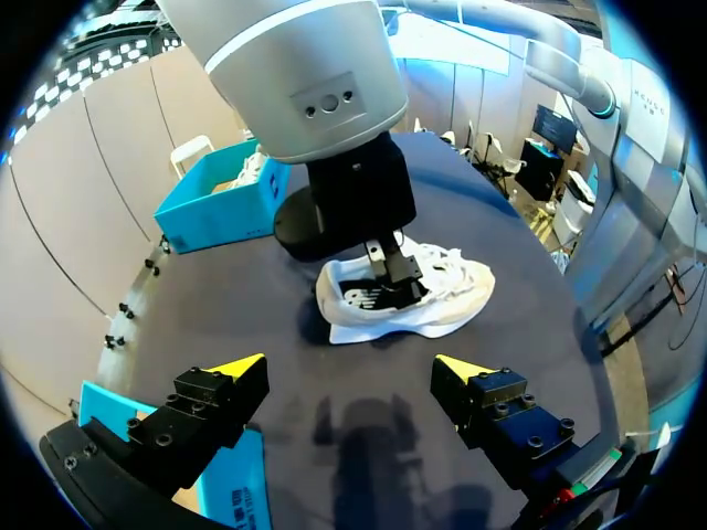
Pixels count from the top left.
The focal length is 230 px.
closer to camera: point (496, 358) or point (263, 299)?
Point (496, 358)
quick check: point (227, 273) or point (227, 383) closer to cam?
Point (227, 383)
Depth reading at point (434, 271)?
29.4 cm
